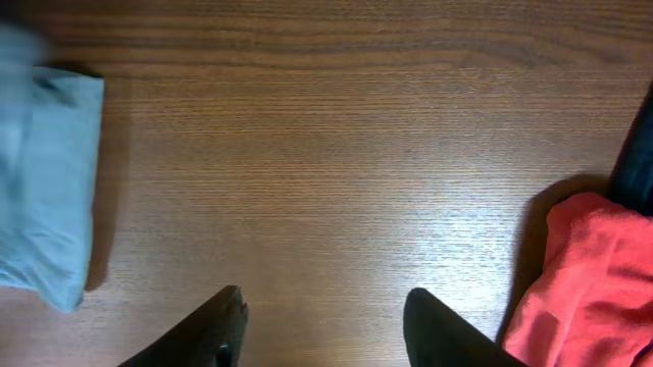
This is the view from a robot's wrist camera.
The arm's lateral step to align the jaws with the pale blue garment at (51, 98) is 16.6 cm to the left.
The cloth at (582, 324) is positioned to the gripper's right.
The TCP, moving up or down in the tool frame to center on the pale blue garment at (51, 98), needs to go 3.5 cm up.
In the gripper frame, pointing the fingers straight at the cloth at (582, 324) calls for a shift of 18.3 cm to the right and 11.8 cm down.
